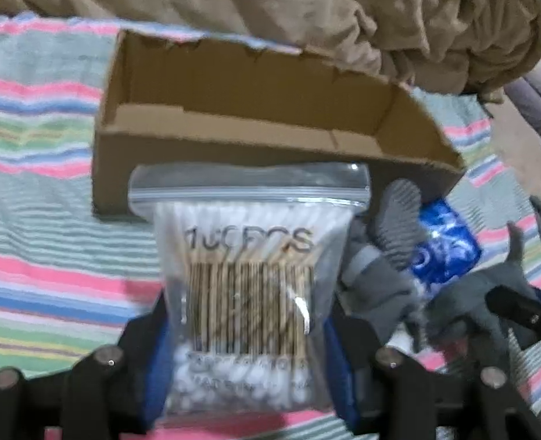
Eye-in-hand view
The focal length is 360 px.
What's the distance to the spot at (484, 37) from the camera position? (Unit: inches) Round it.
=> 17 in from the camera.
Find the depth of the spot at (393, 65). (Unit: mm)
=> Roughly 475 mm.
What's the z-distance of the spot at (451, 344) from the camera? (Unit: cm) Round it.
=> I'd estimate 23 cm.
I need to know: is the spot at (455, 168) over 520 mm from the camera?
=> No
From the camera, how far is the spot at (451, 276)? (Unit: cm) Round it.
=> Looks like 23 cm.
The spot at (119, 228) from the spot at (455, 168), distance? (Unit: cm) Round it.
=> About 22 cm apart.
